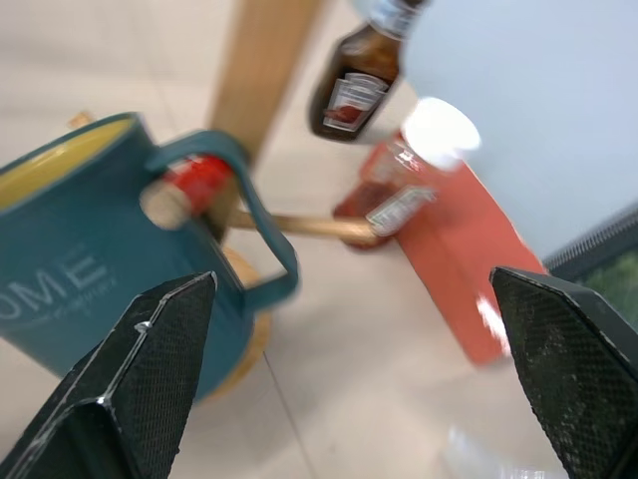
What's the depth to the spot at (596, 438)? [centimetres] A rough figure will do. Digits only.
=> 6
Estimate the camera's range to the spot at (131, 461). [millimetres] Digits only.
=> 60
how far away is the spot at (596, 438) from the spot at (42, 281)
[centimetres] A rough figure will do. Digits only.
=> 14
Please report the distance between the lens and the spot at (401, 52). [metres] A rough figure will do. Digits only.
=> 0.35
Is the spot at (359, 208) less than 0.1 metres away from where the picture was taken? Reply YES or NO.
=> NO
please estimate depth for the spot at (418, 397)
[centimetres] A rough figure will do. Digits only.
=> 31
